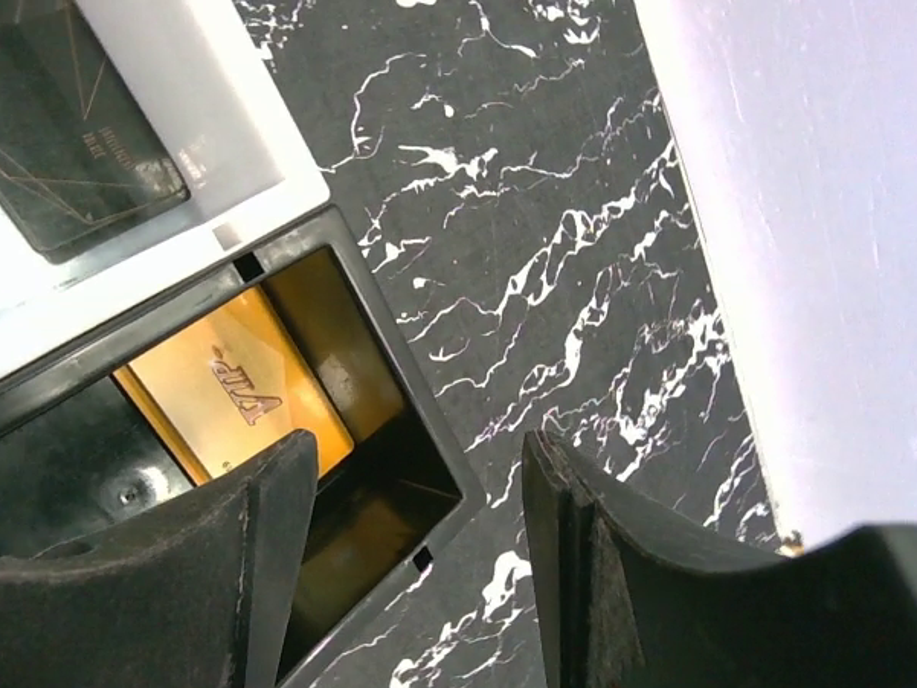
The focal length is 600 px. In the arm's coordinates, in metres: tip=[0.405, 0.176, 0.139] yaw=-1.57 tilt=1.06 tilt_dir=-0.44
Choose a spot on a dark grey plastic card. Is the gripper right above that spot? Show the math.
Dark grey plastic card: at (69, 145)
Going straight down, the gripper lands at: (263, 421)
Error right in the image ~ -0.064 m
Error up in the image ~ 0.094 m
Image right, in the arm's axes = (cos(yaw), sin(yaw)) = (cos(-1.57), sin(-1.57)) = (0.001, -1.000)
Image up, in the arm's axes = (-sin(yaw), cos(yaw)) = (1.000, 0.001)
Move = error right * image right + error up * image up = -0.064 * (0.001, -1.000) + 0.094 * (1.000, 0.001) = (0.094, 0.064) m
Goal = tip + move = (0.405, 0.176) + (0.094, 0.064) = (0.499, 0.240) m
Distance to move = sqrt(0.094**2 + 0.064**2) = 0.114 m
Lined up (within 0.02 m)? 0.114 >= 0.02, so no
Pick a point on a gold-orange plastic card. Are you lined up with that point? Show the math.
Gold-orange plastic card: at (229, 400)
Going straight down, the gripper lands at: (263, 421)
Error right in the image ~ -0.013 m
Error up in the image ~ 0.008 m
Image right, in the arm's axes = (cos(yaw), sin(yaw)) = (cos(-1.57), sin(-1.57)) = (0.001, -1.000)
Image up, in the arm's axes = (-sin(yaw), cos(yaw)) = (1.000, 0.001)
Move = error right * image right + error up * image up = -0.013 * (0.001, -1.000) + 0.008 * (1.000, 0.001) = (0.008, 0.013) m
Goal = tip + move = (0.405, 0.176) + (0.008, 0.013) = (0.413, 0.189) m
Distance to move = sqrt(0.008**2 + 0.013**2) = 0.015 m
Lined up (within 0.02 m)? 0.015 < 0.02, so yes
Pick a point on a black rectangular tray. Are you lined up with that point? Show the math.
Black rectangular tray: at (402, 366)
Going straight down, the gripper lands at: (263, 421)
Error right in the image ~ 0.024 m
Error up in the image ~ 0.020 m
Image right, in the arm's axes = (cos(yaw), sin(yaw)) = (cos(-1.57), sin(-1.57)) = (0.001, -1.000)
Image up, in the arm's axes = (-sin(yaw), cos(yaw)) = (1.000, 0.001)
Move = error right * image right + error up * image up = 0.024 * (0.001, -1.000) + 0.020 * (1.000, 0.001) = (0.020, -0.024) m
Goal = tip + move = (0.405, 0.176) + (0.020, -0.024) = (0.425, 0.152) m
Distance to move = sqrt(0.020**2 + (-0.024)**2) = 0.031 m
Lined up (within 0.02 m)? 0.031 >= 0.02, so no
